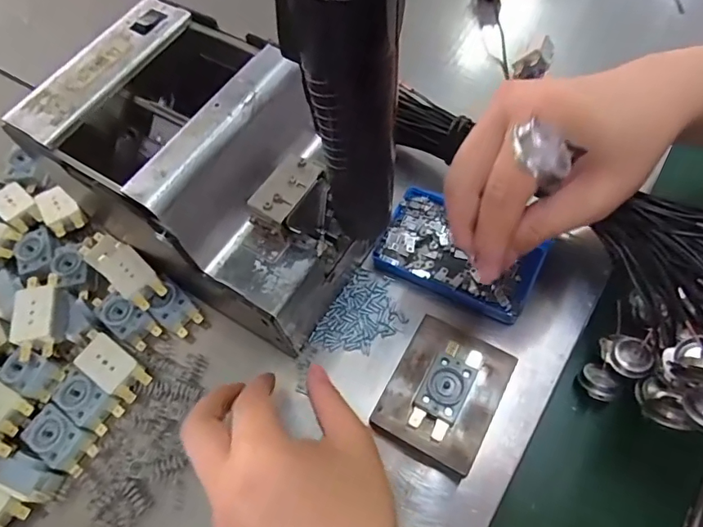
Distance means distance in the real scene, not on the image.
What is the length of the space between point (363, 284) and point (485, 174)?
14.8 cm

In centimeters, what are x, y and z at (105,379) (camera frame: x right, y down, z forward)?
(-16.5, 7.8, 32.5)

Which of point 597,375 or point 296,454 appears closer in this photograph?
point 296,454

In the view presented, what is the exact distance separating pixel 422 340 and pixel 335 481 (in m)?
0.107

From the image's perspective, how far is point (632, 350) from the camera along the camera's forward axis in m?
0.321

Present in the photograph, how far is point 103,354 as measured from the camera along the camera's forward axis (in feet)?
1.087

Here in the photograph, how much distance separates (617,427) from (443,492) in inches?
5.09

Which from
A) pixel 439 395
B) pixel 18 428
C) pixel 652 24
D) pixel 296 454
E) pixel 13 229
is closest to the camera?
pixel 296 454

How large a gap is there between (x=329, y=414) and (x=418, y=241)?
0.498 feet

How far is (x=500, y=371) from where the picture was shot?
0.301 metres

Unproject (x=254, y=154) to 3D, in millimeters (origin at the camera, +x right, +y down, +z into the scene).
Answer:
(-62, -70, 312)

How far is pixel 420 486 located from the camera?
11.74 inches

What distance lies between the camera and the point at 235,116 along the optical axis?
0.844ft

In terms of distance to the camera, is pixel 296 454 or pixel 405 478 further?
pixel 405 478

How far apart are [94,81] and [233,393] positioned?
7.68 inches

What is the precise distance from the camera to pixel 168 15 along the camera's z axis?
29.8 centimetres

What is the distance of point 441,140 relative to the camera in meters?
0.366

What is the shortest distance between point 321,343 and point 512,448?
142mm

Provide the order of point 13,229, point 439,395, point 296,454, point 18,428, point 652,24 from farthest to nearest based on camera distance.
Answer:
1. point 652,24
2. point 13,229
3. point 18,428
4. point 439,395
5. point 296,454

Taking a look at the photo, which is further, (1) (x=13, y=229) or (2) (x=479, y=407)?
(1) (x=13, y=229)

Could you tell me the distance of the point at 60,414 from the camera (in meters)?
0.320

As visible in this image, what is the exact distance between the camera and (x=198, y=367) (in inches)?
13.51

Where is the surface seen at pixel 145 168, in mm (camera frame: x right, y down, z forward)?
(-104, -48, 244)
